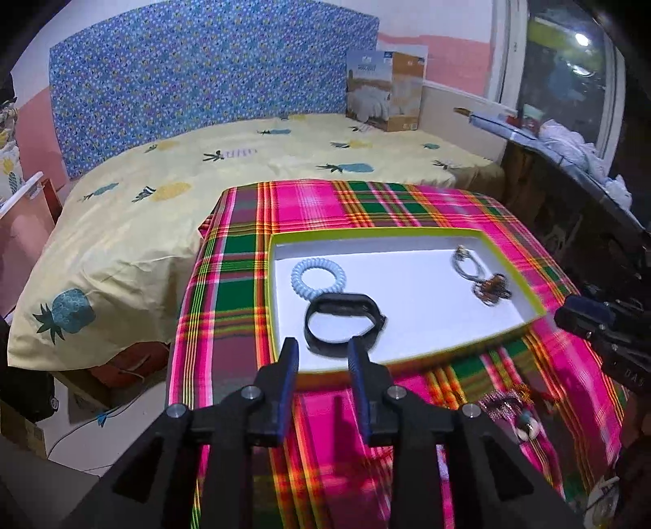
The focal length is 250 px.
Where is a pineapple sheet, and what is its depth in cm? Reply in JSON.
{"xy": [107, 283], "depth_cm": 33.1}
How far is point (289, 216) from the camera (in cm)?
33.6
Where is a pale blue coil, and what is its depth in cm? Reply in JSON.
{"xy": [301, 289], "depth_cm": 23.2}
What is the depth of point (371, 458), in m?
0.14
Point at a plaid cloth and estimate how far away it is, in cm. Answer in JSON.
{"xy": [324, 480], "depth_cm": 12.3}
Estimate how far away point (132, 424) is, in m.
0.48
